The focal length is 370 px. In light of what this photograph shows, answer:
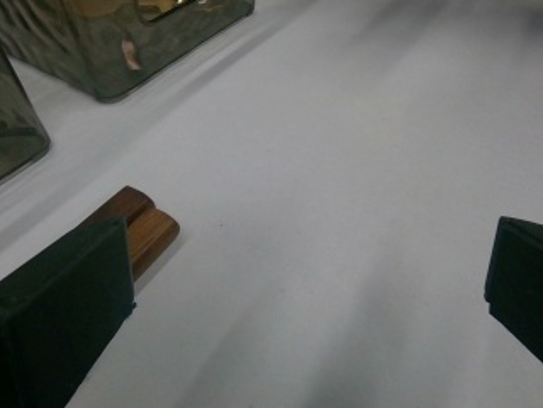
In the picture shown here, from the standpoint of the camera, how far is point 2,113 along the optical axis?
0.156 m

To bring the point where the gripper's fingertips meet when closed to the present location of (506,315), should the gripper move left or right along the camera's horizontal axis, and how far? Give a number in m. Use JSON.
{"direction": "right", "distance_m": 0.043}

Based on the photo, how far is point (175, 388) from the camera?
12.1cm

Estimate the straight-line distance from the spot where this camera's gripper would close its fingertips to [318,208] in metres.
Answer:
0.059

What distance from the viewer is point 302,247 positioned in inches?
6.20

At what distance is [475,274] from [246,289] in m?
0.096

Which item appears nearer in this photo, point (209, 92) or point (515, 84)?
point (209, 92)

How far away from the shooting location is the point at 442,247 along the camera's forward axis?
16.1cm

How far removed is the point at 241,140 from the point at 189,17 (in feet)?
0.302

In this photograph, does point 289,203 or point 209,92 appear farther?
point 209,92

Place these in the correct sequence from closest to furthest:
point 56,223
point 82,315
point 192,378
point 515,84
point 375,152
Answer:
1. point 82,315
2. point 192,378
3. point 56,223
4. point 375,152
5. point 515,84

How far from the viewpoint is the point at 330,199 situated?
6.87 inches

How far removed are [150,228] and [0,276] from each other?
0.059 meters

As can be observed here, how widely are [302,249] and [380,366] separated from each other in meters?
0.054

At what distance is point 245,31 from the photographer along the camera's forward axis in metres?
0.267

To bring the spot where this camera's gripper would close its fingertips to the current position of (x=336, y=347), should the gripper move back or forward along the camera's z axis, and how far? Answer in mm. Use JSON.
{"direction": "forward", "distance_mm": 19}

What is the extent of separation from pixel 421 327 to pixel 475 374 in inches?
0.91

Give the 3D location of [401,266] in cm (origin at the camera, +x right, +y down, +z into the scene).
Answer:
(5.5, 2.6, 15.5)

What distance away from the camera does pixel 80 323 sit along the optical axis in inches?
2.45

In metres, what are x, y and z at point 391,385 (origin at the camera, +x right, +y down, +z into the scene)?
(0.041, 0.062, 0.125)

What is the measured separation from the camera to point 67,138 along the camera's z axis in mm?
190

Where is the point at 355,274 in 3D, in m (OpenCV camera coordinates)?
(0.035, 0.029, 0.151)

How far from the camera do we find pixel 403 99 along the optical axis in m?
0.227

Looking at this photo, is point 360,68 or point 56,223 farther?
point 360,68

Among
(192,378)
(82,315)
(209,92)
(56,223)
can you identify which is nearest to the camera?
(82,315)

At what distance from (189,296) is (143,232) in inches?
1.24

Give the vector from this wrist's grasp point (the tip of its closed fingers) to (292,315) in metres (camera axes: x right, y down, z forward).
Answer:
(-0.003, 0.034, 0.025)
